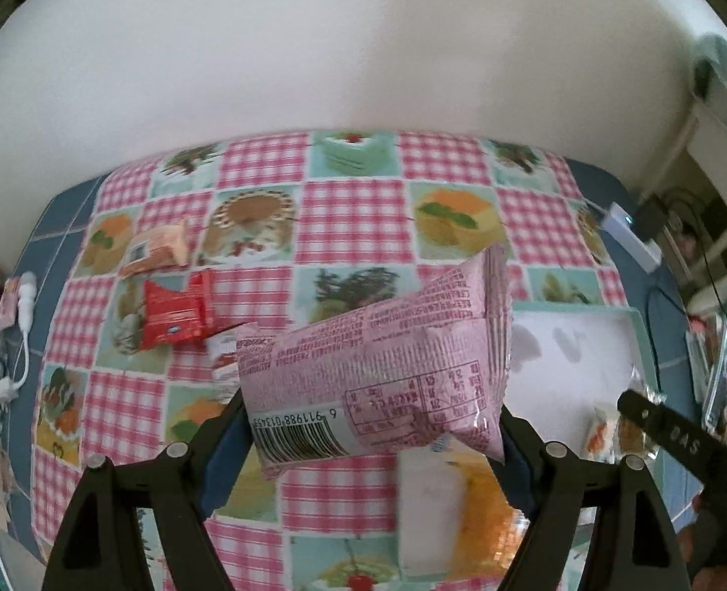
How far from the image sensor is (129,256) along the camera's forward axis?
0.28 metres

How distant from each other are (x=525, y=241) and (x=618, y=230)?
191 mm

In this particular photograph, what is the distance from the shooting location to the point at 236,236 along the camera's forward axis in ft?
1.06

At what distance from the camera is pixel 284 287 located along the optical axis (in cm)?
29.2

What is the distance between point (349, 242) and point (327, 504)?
0.25 metres

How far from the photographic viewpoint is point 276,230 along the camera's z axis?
1.067 ft

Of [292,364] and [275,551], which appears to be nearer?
[292,364]

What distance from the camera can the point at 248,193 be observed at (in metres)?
0.35

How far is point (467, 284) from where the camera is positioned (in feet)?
0.26

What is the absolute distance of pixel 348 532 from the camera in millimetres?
187

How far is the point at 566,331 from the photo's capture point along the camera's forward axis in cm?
26.8

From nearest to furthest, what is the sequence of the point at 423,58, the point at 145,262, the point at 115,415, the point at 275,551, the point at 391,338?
the point at 391,338
the point at 275,551
the point at 115,415
the point at 145,262
the point at 423,58

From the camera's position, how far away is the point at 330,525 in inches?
7.46

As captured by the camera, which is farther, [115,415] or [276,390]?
[115,415]

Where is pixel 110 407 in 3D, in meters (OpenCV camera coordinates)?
(-0.264, 0.114, 0.222)

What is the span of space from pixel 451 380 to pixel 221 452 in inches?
2.49

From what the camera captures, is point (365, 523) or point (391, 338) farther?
point (365, 523)

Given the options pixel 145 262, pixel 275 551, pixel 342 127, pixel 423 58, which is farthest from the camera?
pixel 342 127

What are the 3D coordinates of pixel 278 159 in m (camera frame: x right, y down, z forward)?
(-0.112, -0.180, 0.367)

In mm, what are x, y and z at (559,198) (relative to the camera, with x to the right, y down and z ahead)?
(284, -143, 363)

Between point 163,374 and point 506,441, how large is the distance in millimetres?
292

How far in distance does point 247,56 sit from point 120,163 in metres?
0.33

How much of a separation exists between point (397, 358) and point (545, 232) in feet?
1.17
